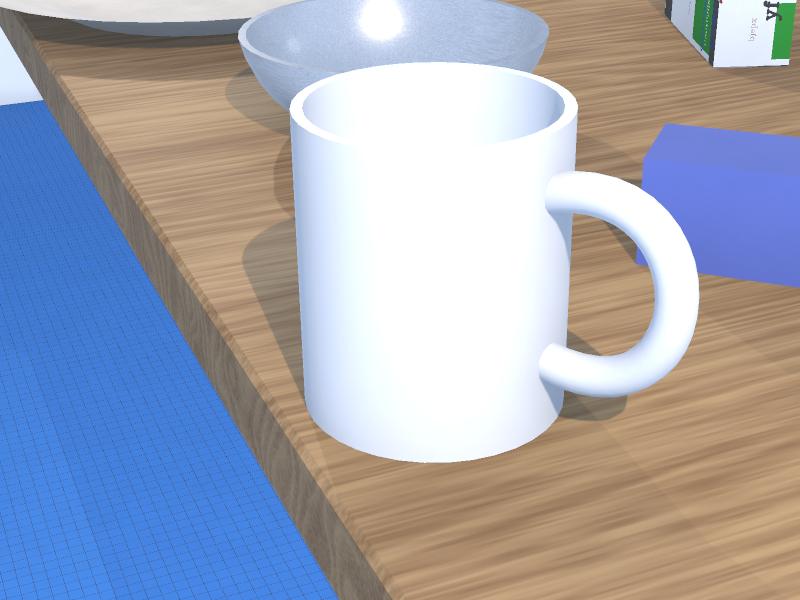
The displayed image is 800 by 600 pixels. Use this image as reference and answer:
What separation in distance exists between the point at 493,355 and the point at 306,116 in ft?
0.244

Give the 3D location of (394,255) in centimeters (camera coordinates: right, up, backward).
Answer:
(-0.1, 1.0, -29.9)

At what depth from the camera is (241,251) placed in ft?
1.428

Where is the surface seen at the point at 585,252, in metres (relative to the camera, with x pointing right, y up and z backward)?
(0.060, 0.015, -0.431)

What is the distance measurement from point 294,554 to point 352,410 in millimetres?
1492

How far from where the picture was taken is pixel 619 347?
1.224ft

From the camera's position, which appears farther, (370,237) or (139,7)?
(139,7)

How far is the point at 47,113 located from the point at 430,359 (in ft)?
10.869

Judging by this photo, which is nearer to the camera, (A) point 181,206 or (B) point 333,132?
(B) point 333,132

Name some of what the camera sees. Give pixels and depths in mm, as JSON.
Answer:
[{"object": "mug", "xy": [458, 260], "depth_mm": 298}]

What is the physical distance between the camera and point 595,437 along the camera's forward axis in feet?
1.088

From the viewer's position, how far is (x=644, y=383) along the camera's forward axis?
0.308 m

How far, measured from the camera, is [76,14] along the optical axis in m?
0.690

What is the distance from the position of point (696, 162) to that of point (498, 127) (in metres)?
0.085

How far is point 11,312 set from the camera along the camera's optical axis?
2.429m

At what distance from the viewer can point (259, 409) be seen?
36.0cm

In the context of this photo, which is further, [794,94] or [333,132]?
[794,94]

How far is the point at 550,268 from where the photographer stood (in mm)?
314
